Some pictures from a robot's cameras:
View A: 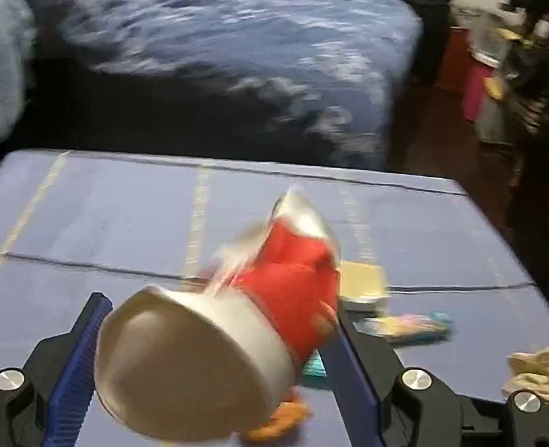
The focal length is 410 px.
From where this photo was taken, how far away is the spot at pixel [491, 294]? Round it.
~36 centimetres
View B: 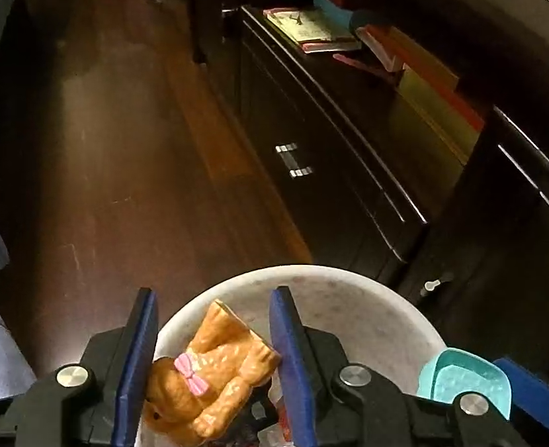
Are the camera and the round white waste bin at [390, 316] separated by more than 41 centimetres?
no
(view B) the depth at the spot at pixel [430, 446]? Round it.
~7 centimetres
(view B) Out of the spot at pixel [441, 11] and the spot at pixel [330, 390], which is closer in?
the spot at pixel [330, 390]
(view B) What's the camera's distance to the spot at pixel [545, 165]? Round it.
~24 centimetres
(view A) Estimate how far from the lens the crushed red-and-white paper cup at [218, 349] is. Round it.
~8 centimetres
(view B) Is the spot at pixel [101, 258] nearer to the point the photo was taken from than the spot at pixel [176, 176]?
yes
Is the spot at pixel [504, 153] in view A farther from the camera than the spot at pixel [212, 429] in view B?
yes
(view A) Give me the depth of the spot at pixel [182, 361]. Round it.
~8 centimetres
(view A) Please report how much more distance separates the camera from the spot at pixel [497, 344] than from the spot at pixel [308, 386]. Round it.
~5 centimetres
